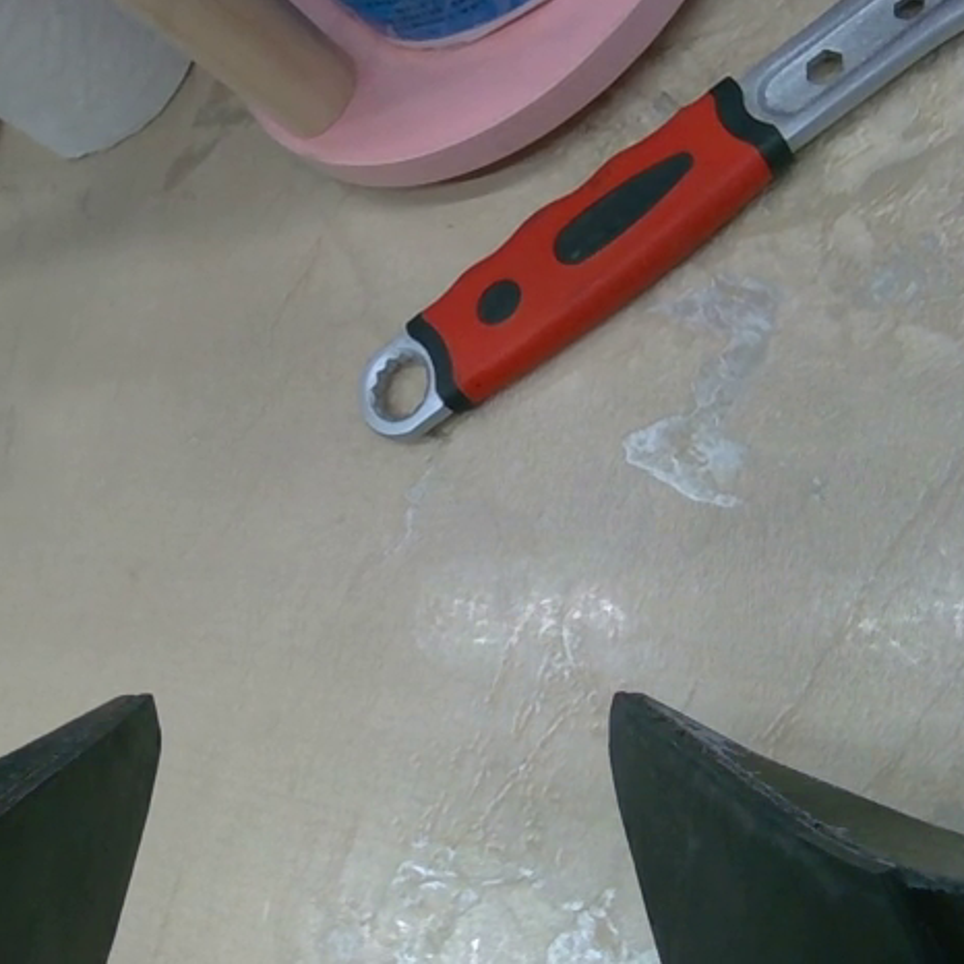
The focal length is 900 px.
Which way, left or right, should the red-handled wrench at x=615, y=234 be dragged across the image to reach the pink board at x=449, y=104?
left

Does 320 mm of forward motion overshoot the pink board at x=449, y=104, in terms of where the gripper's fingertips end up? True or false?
True

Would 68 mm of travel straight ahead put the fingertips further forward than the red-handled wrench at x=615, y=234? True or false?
False

